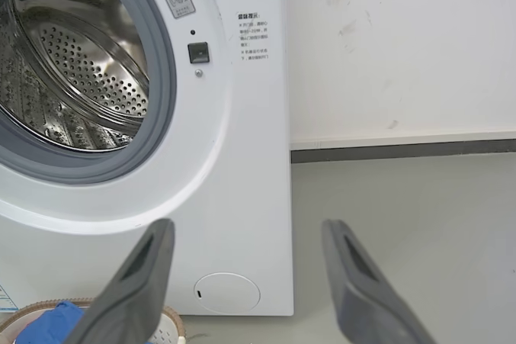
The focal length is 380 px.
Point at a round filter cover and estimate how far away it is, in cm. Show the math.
Position in the image: (227, 293)
Edges: (195, 293), (260, 293)
Size in the image = 260 - 195 = 65 px
True size ≈ 11.2 cm
Distance = focal length × true size / size in the image = 380 × 11.2 / 65 = 65.5 cm
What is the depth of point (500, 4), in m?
0.870
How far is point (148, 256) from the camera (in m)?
0.098
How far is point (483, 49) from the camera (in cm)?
93.2
